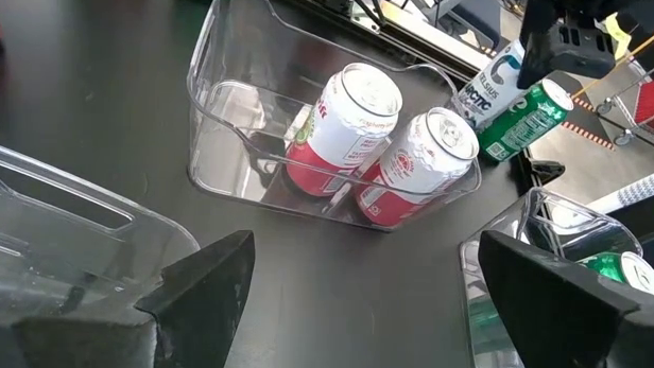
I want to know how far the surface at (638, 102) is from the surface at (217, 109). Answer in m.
4.115 m

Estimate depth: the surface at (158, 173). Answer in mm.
295 mm

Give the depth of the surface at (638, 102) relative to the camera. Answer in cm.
309.0 cm

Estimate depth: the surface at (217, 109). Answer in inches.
14.2 in

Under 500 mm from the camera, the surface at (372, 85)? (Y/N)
Y

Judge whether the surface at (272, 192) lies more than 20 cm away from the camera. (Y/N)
Y

